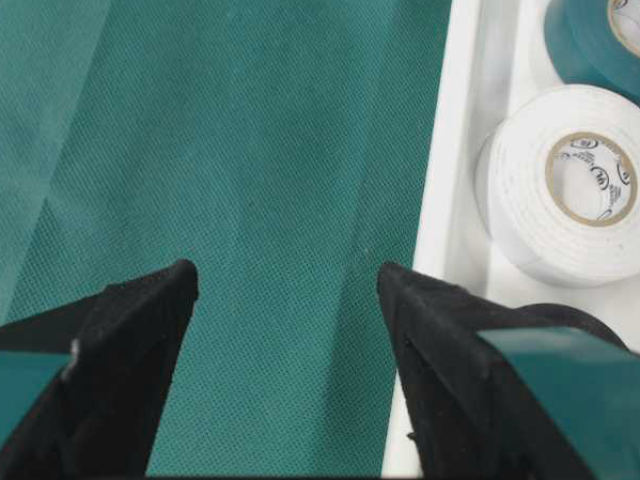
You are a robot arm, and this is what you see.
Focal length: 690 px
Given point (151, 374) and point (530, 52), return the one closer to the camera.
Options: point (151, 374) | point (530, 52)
point (151, 374)
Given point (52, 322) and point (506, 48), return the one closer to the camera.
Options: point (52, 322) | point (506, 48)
point (52, 322)
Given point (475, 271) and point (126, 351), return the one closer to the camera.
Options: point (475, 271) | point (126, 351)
point (126, 351)
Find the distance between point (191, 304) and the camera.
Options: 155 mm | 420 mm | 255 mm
155 mm
